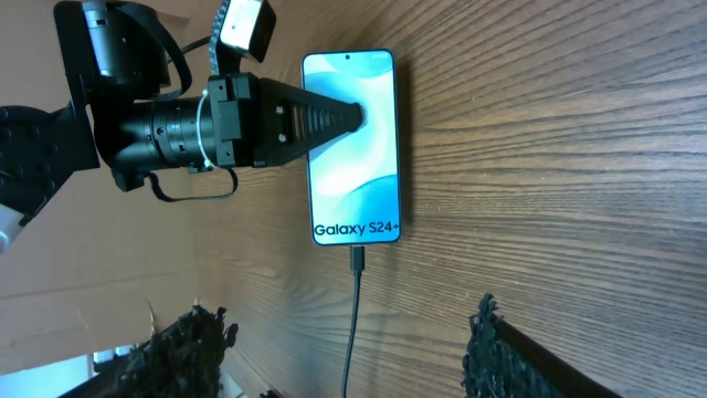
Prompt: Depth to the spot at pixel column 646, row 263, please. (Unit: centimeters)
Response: 18.7

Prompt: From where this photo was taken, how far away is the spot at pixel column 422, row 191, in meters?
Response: 0.306

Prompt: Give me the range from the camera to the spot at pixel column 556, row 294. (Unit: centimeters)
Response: 22.5

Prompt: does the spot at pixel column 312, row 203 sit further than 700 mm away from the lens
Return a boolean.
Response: False

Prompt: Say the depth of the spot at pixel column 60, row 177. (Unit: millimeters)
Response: 245

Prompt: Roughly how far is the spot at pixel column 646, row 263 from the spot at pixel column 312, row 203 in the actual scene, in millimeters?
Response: 223

